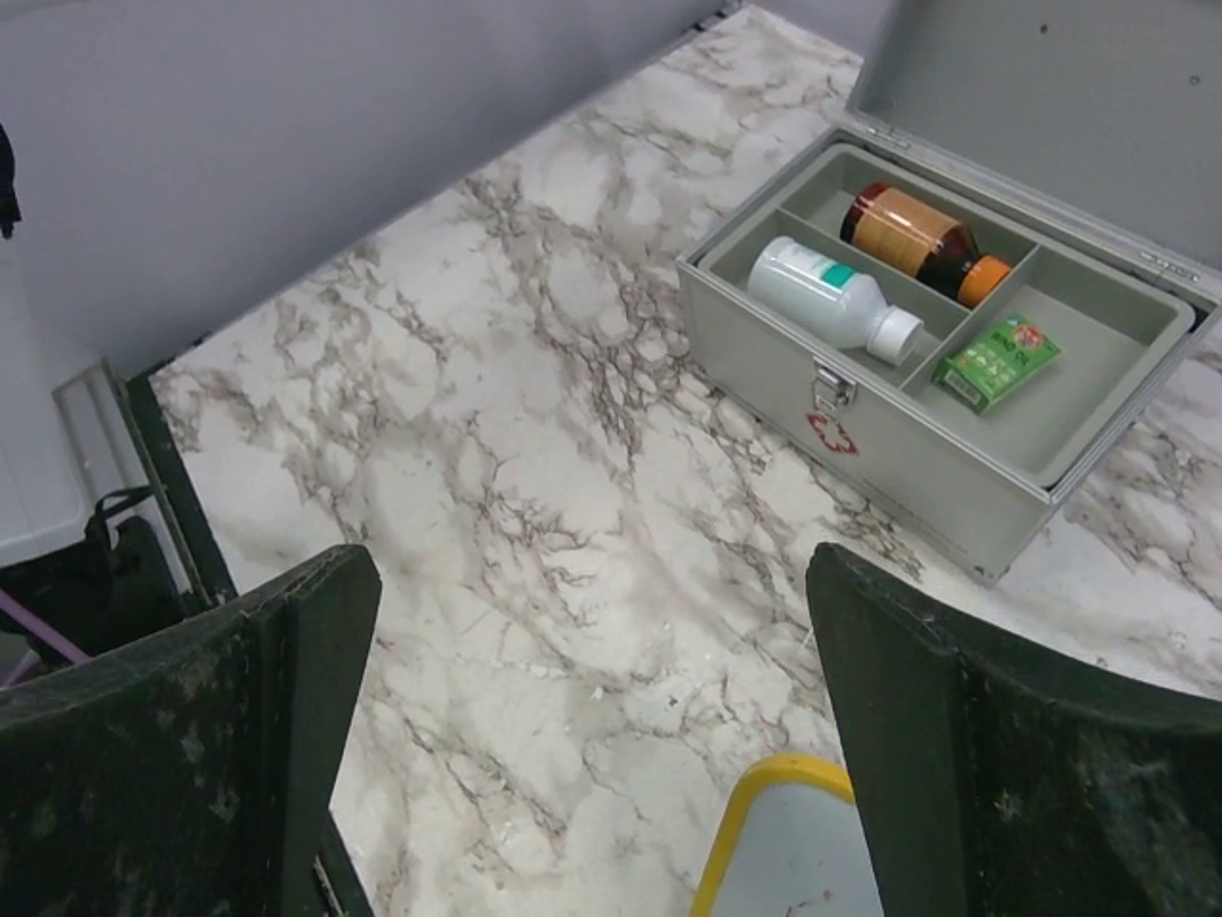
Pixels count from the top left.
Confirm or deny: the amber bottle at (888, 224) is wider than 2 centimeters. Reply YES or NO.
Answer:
YES
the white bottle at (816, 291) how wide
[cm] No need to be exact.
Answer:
Approximately 4 centimeters
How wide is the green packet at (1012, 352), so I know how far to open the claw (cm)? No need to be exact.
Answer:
Approximately 3 centimeters
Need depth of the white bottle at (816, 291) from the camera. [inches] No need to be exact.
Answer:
Approximately 17 inches
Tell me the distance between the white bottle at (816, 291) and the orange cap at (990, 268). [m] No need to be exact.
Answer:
Approximately 0.10 meters
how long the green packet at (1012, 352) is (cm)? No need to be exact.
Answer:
Approximately 6 centimeters
